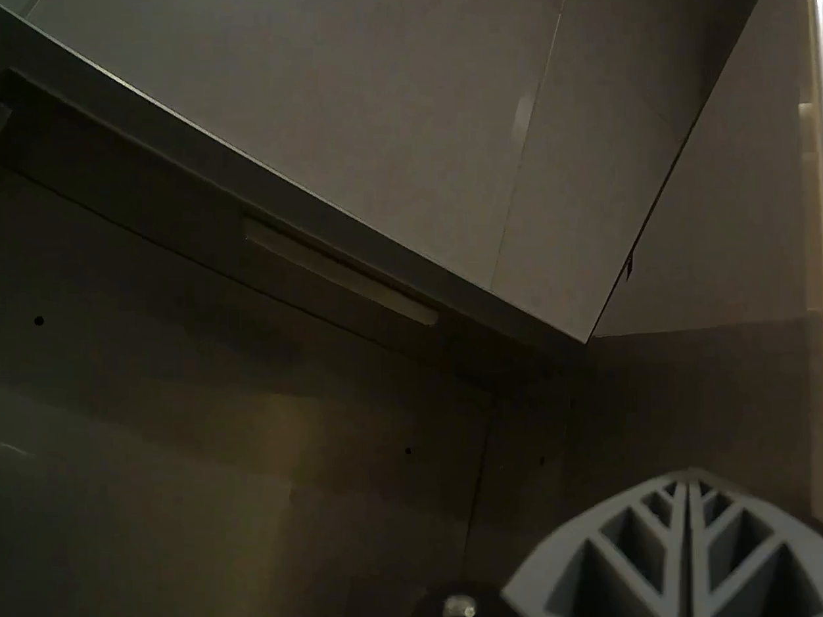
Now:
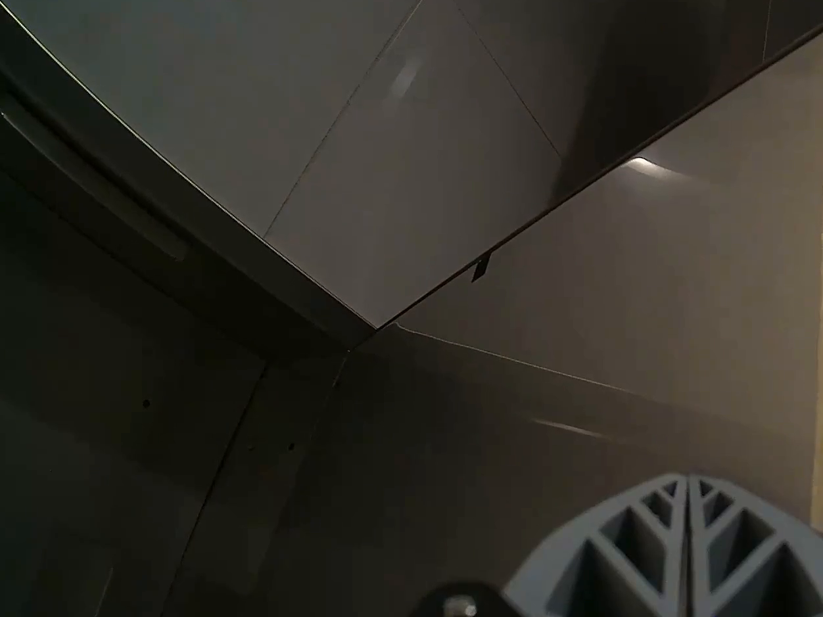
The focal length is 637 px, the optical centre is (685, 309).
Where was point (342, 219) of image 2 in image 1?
[540, 256]
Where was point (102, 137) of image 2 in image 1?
[346, 236]
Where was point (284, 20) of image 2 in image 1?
[454, 90]
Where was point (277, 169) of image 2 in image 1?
[483, 226]
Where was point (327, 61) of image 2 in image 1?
[496, 118]
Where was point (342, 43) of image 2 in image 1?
[503, 97]
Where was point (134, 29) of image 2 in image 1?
[338, 131]
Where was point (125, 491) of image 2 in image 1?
[404, 532]
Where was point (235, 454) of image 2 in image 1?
[486, 477]
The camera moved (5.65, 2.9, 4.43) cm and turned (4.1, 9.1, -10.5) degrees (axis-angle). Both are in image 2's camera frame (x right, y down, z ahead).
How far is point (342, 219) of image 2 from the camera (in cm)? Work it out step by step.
Same point in image 1: (540, 256)
Lens distortion: too large to triangulate
Depth by eye ≈ 42.6 cm
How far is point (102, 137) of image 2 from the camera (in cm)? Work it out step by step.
Same point in image 1: (346, 236)
Lens distortion: too large to triangulate
Depth by eye ≈ 26.6 cm
